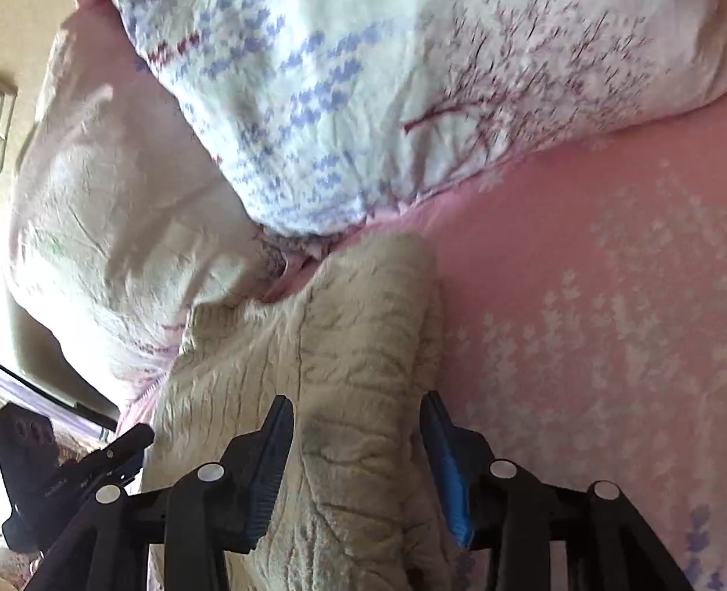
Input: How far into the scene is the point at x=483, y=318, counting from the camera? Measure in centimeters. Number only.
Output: 17.1
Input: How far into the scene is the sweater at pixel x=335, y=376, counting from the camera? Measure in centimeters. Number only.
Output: 13.0
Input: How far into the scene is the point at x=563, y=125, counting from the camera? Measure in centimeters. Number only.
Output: 15.8
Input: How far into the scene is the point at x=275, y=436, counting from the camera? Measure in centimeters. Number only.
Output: 9.5
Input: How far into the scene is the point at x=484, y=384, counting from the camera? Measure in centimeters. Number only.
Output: 15.2
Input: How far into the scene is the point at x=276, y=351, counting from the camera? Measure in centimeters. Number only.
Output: 17.7
